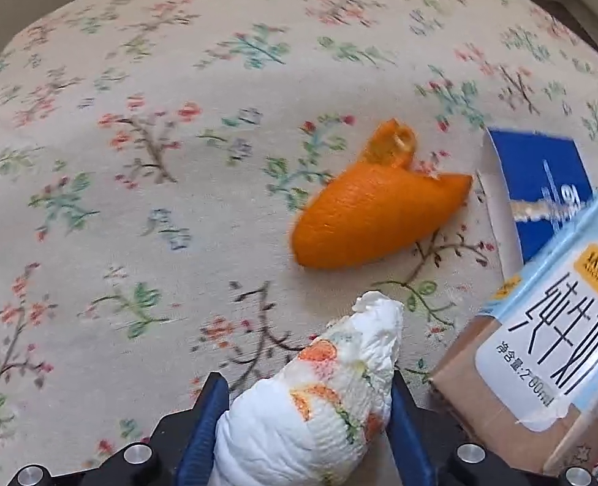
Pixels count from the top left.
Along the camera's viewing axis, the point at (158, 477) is 6.6 centimeters out.
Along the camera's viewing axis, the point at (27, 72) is 21.3 centimeters out.
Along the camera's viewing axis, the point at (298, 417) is 8.8 centimeters out.
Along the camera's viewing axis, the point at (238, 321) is 14.0 centimeters out.
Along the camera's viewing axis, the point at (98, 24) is 22.1 centimeters out.
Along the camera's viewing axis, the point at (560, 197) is 14.1 centimeters out.
